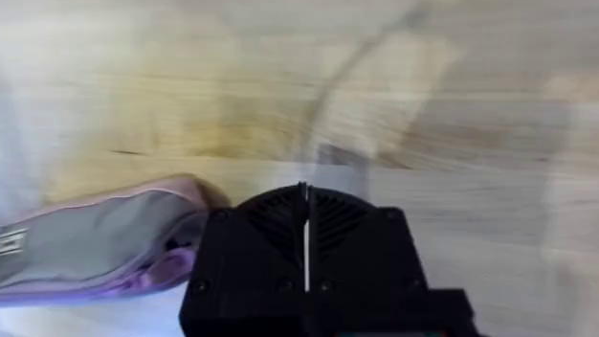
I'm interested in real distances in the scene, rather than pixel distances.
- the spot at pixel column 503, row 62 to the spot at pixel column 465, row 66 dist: 0.021 m
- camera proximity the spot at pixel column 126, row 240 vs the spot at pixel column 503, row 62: the spot at pixel column 503, row 62
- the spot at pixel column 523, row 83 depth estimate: 0.209 m
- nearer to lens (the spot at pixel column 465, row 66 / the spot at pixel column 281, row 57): the spot at pixel column 465, row 66
